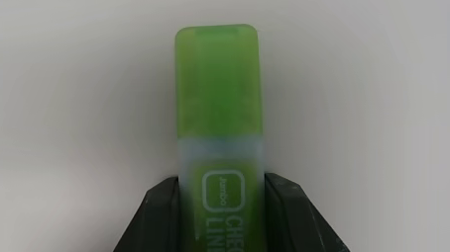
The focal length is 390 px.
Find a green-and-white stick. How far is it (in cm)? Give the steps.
Location: (218, 164)
Edges: (181, 186), (263, 183)
Span in pixels = sqrt((263 - 181)^2 + (186 - 183)^2) = 82 px
Actual span: about 2.3 cm
Distance = focal length * actual span / span in pixels = 390 * 2.3 / 82 = 10.9 cm
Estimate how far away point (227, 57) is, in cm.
10.9
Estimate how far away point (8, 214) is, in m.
0.12
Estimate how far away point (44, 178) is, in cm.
12.6
